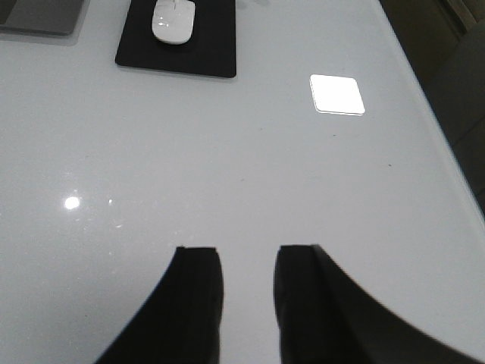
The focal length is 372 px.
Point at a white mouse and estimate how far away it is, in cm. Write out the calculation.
Location: (173, 20)
Edge pixels: (151, 22), (193, 22)
Span in the image = 193 - 151 = 42 px
Real span ≈ 5.9 cm
Depth = focal length · real span / span in the image = 372 · 5.9 / 42 = 52.3 cm
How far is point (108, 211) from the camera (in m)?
0.38
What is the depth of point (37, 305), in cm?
31.7
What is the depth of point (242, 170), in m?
0.43
